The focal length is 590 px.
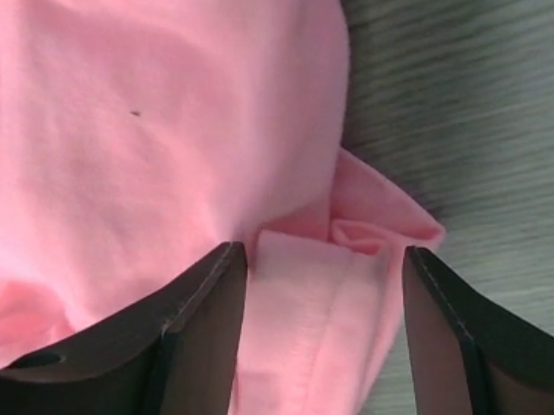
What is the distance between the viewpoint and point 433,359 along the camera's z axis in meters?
0.104

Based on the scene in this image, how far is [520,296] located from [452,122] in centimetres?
5.4

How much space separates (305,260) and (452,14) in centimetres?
7.3

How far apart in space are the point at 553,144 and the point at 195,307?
3.78 inches

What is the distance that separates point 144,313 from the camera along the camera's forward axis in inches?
3.90

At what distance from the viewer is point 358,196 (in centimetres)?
16.1

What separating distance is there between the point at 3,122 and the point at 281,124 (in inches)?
2.88

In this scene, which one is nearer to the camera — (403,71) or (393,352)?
(403,71)

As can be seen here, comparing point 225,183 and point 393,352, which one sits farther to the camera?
point 393,352

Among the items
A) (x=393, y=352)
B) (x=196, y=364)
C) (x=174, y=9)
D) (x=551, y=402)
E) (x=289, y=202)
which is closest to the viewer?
(x=551, y=402)

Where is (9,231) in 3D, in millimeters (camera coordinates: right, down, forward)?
(-74, 7, 172)

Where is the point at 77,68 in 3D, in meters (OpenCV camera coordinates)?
(-0.049, -0.034, 0.148)

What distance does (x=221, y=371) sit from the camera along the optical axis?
0.397ft

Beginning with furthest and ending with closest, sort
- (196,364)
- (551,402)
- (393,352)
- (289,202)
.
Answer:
(393,352) > (289,202) > (196,364) > (551,402)

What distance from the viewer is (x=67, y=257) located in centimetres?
17.1

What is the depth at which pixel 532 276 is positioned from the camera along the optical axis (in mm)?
157

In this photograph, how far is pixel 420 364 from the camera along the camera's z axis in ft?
0.394

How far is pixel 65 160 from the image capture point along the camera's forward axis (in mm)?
159

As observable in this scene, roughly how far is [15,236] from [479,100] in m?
0.131

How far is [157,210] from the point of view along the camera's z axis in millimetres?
162

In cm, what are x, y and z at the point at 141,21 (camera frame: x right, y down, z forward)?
(-3.2, -4.4, 14.0)

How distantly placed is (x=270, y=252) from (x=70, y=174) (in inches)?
2.24

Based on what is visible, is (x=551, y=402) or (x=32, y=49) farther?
(x=32, y=49)
